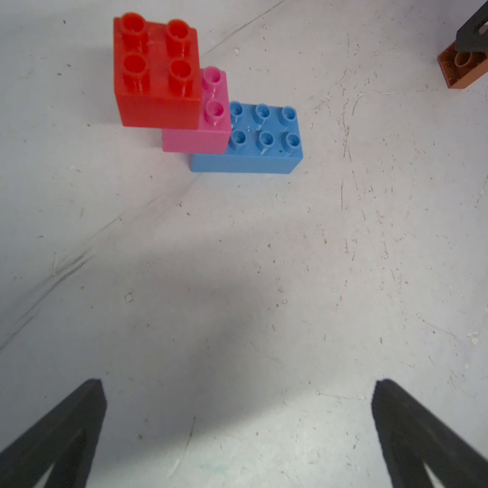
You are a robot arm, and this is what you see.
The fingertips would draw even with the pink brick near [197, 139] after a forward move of 7.4 centimetres.
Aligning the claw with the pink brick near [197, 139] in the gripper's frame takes 2.1 centimetres left and 6.9 centimetres up.
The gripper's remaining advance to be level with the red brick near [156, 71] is 5.7 centimetres.
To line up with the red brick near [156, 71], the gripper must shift left.
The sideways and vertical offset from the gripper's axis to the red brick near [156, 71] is 3.2 centimetres left and 9.5 centimetres up.
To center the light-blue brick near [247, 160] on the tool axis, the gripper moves 0.3 centimetres right and 5.6 centimetres up.
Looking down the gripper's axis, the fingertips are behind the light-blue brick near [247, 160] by 9.4 centimetres.
